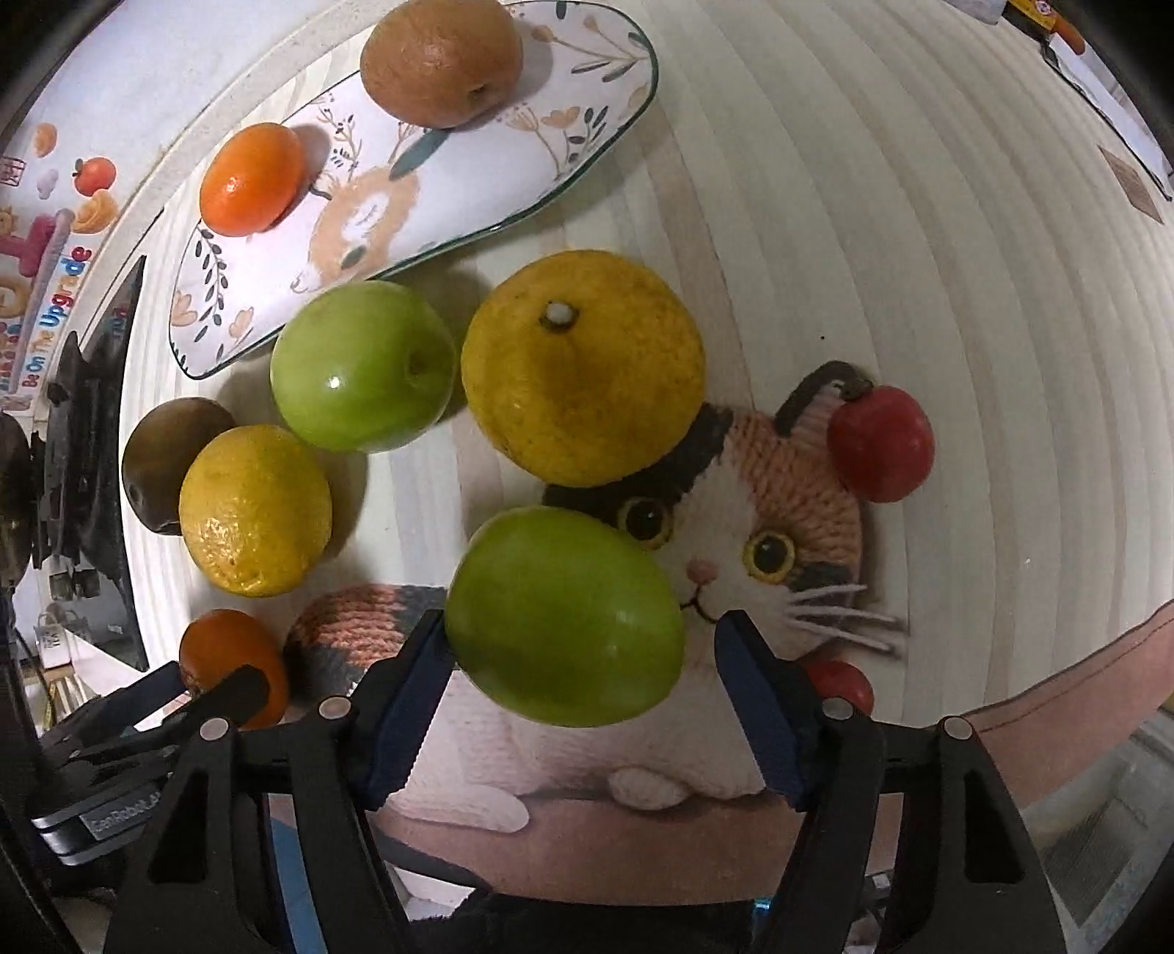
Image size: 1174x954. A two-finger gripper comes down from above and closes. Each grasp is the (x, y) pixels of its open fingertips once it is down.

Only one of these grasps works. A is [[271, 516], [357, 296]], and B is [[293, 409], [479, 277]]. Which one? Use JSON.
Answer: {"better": "B", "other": "slips"}

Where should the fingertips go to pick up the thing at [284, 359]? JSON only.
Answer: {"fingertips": [[348, 487], [425, 267]]}

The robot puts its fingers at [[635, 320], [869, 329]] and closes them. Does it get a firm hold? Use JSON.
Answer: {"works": false, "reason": "misses"}

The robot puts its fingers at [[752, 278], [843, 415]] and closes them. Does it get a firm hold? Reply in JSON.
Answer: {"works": false, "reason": "finger_hits_object"}

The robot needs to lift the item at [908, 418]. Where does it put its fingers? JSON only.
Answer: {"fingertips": [[845, 360], [886, 539]]}

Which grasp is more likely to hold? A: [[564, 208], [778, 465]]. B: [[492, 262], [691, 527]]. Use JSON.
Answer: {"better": "B", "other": "slips"}

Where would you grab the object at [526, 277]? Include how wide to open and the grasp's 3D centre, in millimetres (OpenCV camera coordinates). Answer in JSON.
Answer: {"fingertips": [[476, 479], [709, 271]], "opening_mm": 78, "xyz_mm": [2, -30, 106]}

